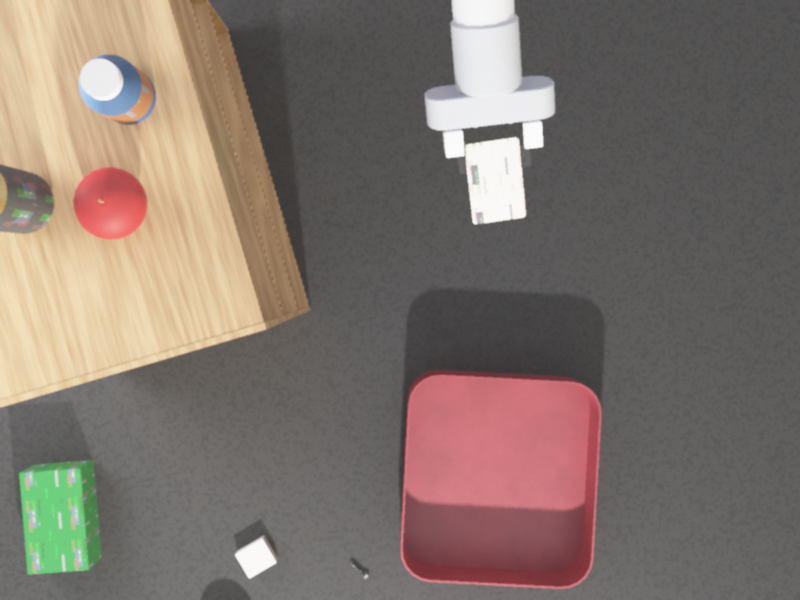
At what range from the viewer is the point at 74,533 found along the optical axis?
151.4 cm

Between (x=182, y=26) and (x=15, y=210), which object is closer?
(x=15, y=210)

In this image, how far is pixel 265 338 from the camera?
5.163 ft

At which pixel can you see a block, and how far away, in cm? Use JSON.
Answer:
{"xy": [256, 556], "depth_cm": 155.9}

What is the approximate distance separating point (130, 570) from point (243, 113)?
0.609 meters

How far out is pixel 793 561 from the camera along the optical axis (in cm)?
158.1

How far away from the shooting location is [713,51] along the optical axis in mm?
1566

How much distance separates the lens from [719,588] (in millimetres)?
1582

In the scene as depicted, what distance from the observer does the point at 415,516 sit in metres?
1.576

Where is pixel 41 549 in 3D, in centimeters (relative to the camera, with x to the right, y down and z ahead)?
(-44.5, 31.0, 151.4)

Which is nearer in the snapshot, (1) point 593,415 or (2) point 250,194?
(2) point 250,194

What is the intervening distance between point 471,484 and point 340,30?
1.997 ft

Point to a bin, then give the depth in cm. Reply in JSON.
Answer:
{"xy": [500, 479], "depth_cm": 157.5}

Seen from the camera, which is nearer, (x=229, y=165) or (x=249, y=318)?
(x=249, y=318)

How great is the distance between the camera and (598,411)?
1.503 metres

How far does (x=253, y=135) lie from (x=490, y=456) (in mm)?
513

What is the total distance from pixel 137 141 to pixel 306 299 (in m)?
0.554

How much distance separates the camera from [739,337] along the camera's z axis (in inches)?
61.99

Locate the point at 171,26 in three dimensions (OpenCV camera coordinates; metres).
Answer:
(-0.195, -0.233, 1.038)
